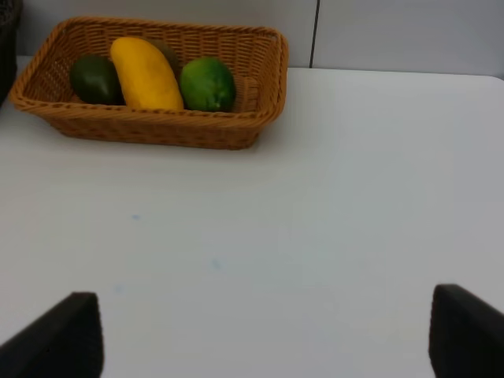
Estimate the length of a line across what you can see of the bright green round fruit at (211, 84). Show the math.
Actual span ~ 6.1 cm
Opposite edges: (179, 84), (234, 84)
Span in the image = 234 - 179 = 55 px
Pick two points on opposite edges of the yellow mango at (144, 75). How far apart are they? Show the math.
Actual span ~ 5.9 cm
Opposite edges: (120, 83), (170, 67)
Span in the image = sqrt((170 - 120)**2 + (83 - 67)**2) = 52 px
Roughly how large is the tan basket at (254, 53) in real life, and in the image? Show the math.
Actual span ~ 28.2 cm
Opposite edges: (21, 74), (285, 90)
Span in the image = sqrt((285 - 21)**2 + (90 - 74)**2) = 264 px
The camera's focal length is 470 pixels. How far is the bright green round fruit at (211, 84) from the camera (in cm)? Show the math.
Depth = focal length * actual span / span in the image = 470 * 6.1 / 55 = 52.1 cm
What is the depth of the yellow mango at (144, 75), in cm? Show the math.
Depth = focal length * actual span / span in the image = 470 * 5.9 / 52 = 53.3 cm
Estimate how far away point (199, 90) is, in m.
0.523
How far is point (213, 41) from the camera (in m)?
0.609
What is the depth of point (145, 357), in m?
0.374
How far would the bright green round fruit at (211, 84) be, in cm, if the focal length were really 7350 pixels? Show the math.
Depth = focal length * actual span / span in the image = 7350 * 6.1 / 55 = 815.2 cm
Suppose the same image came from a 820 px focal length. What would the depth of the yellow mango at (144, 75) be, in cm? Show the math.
Depth = focal length * actual span / span in the image = 820 * 5.9 / 52 = 93.0 cm
